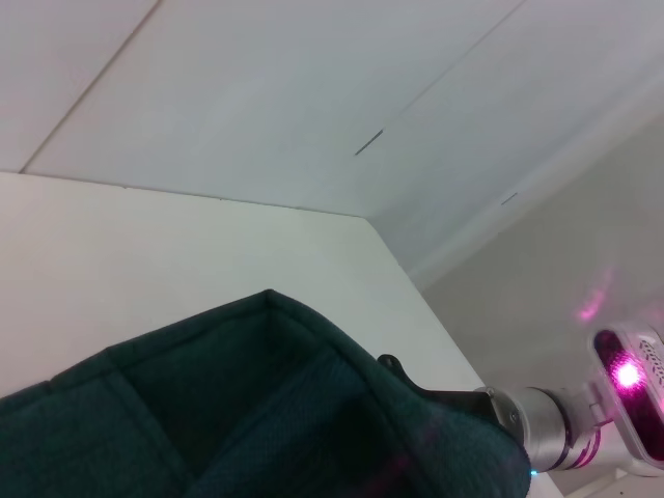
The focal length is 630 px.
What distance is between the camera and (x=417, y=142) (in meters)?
0.807

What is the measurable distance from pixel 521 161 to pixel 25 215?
34.90 inches

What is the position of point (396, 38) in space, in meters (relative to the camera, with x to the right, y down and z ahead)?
(0.063, -0.189, 0.564)

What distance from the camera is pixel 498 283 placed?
1.536 metres

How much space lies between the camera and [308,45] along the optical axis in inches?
19.96

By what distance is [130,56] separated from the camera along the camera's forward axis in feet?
1.376

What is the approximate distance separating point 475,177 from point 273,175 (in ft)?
1.624

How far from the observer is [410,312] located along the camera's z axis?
2.878 ft

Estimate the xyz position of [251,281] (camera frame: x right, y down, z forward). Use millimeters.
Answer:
(-71, 29, 606)

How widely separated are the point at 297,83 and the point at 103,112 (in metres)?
0.171

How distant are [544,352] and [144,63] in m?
1.298

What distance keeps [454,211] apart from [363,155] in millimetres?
465

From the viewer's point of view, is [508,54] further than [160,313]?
Yes

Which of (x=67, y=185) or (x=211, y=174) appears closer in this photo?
(x=67, y=185)

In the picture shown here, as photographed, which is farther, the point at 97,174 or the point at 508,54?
the point at 508,54

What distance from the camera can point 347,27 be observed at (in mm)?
512

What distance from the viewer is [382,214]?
99.2 centimetres

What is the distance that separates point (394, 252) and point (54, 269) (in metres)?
0.845

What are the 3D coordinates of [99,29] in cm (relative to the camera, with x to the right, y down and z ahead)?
(-13.7, -13.4, 38.5)

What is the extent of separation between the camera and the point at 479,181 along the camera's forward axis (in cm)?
109.4

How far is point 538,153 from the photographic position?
1.127m

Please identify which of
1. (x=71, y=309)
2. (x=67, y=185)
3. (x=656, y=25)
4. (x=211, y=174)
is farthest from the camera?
(x=656, y=25)

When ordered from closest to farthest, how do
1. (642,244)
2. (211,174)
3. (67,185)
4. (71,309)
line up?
(71,309)
(67,185)
(211,174)
(642,244)
